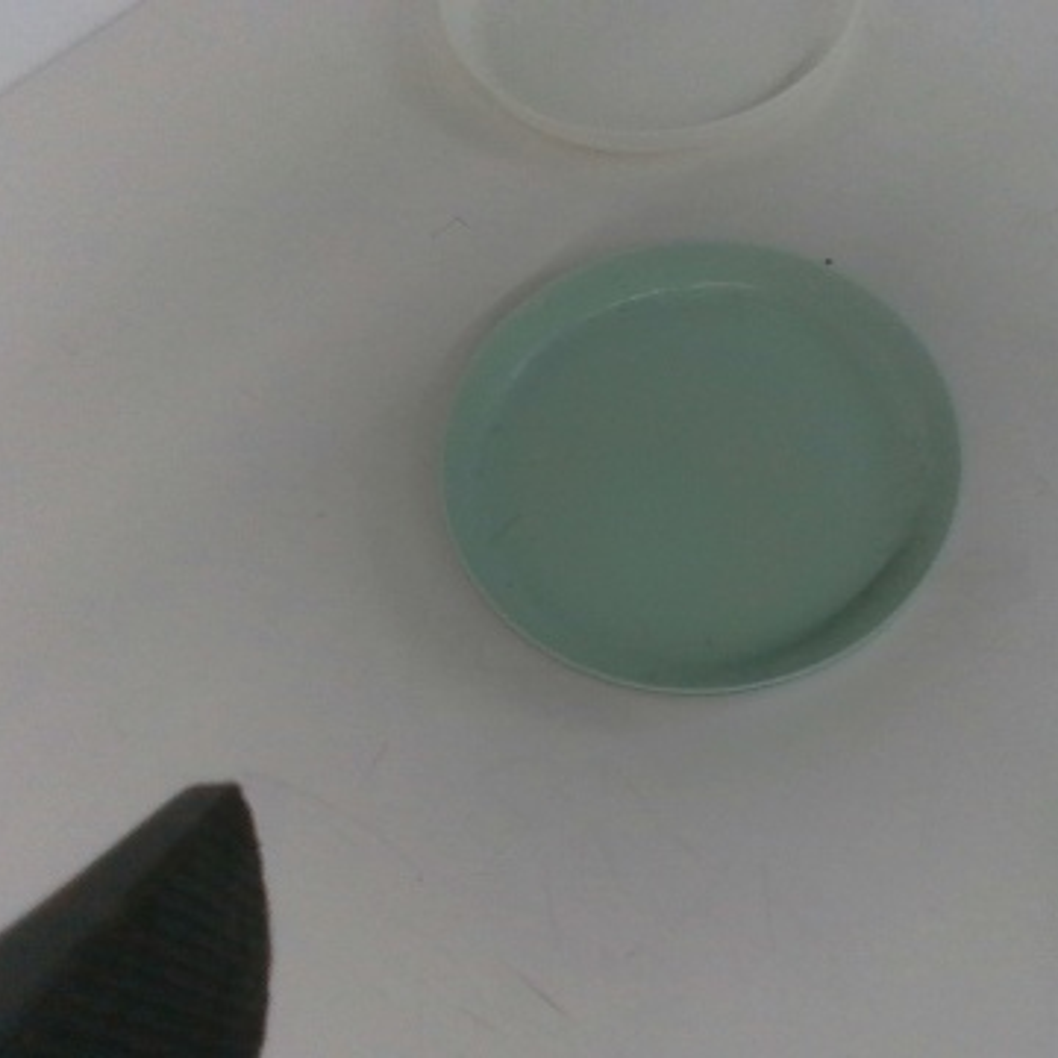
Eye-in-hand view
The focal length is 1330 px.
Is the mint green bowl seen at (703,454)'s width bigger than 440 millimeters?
no
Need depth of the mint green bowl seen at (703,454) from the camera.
50.9 centimeters
